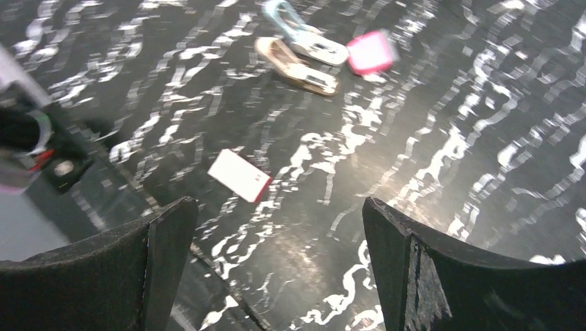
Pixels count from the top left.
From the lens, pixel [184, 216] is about 0.13 metres away.
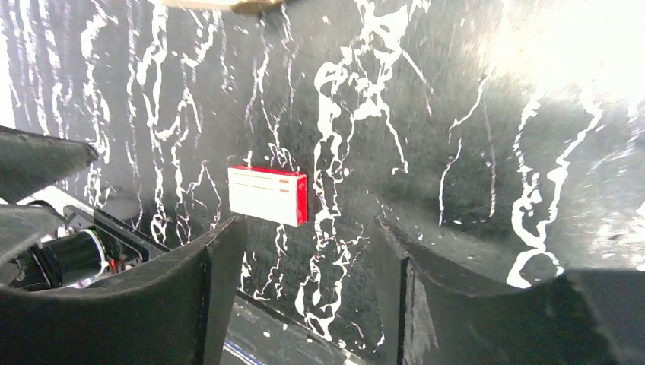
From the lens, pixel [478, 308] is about 0.07 metres away.
